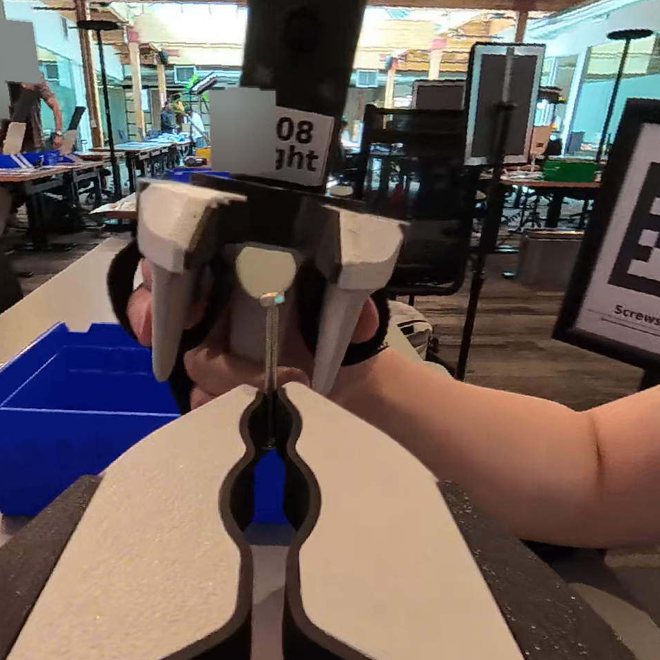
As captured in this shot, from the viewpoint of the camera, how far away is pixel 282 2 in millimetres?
232

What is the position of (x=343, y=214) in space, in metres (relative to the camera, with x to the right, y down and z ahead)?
(0.003, -0.029, 0.155)

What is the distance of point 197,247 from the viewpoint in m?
0.132

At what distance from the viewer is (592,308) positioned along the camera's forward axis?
83.4 centimetres

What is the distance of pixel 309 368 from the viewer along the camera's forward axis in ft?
0.803

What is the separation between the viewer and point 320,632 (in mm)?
65

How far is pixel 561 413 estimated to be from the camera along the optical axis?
1.248 feet

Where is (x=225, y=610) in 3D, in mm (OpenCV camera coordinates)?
(-14, 36, 66)

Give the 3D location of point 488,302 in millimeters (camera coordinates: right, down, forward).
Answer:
(1049, -142, 3994)

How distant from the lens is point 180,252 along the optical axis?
0.418 ft

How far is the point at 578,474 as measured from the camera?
36.3 cm

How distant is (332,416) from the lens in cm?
11.2
